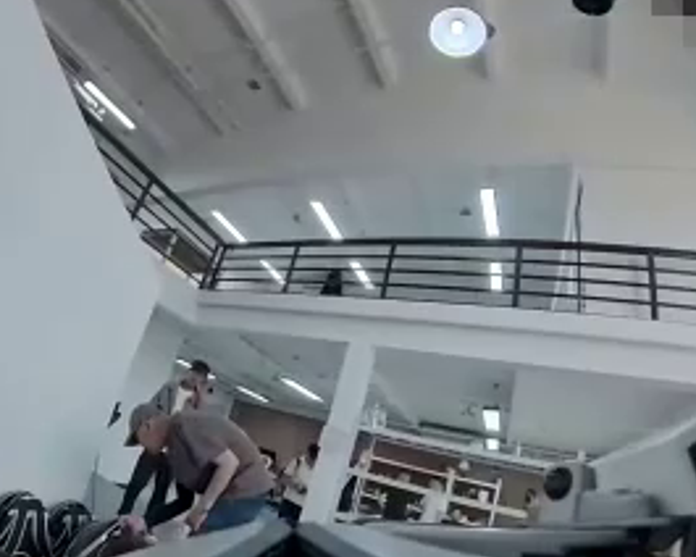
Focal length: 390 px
> Find the distance between the spot at x=32, y=27 and the camera. (Unit: m)
1.65
> Which of these two is further from the camera: the spot at x=284, y=77, the spot at x=51, y=508?
spot at x=284, y=77
> Which lies at the greater depth: the spot at x=518, y=6 or the spot at x=329, y=69?
spot at x=329, y=69
